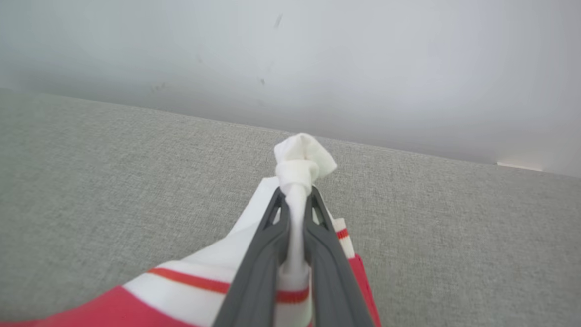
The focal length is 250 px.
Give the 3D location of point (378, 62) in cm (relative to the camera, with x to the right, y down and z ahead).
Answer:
(9.3, -10.8, 25.5)

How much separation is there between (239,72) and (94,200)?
0.210m

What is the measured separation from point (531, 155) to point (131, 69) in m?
0.570

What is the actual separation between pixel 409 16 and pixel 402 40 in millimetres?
22

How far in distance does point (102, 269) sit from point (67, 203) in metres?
0.057

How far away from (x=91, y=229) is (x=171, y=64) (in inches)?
9.42

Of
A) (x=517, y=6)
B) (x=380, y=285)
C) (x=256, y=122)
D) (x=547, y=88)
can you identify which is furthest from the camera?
(x=256, y=122)

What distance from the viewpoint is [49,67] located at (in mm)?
373

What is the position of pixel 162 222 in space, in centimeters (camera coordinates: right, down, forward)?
(-8.4, 3.8, 16.2)

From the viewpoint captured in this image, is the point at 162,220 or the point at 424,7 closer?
the point at 162,220

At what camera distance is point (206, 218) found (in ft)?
0.541

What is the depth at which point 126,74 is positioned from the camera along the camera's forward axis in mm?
353

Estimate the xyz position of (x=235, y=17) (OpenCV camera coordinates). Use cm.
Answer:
(-5.6, -14.9, 24.5)

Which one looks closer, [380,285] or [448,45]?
[380,285]

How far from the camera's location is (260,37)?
0.259 m

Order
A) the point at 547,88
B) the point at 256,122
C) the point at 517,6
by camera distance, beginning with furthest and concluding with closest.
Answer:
the point at 256,122
the point at 547,88
the point at 517,6

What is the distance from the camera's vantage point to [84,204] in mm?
166

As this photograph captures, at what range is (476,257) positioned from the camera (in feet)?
0.522

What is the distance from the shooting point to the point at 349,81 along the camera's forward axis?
11.25 inches

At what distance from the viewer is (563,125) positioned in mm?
272

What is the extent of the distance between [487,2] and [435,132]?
0.158 m

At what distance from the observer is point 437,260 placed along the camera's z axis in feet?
0.516

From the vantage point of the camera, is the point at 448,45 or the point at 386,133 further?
the point at 386,133
